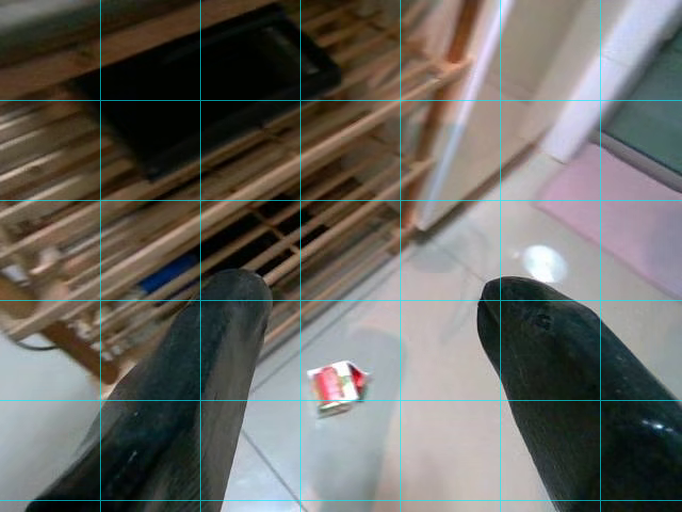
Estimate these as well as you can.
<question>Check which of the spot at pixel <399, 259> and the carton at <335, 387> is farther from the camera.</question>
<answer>the spot at pixel <399, 259></answer>
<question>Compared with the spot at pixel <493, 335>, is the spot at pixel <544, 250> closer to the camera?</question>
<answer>no</answer>
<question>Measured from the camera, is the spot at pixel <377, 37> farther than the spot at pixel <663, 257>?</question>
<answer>no</answer>
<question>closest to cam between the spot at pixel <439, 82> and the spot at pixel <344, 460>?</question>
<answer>the spot at pixel <439, 82></answer>
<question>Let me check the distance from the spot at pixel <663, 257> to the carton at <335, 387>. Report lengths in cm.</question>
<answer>about 78.2 cm</answer>
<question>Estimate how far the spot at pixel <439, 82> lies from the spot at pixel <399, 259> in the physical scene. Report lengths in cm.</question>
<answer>about 42.9 cm</answer>
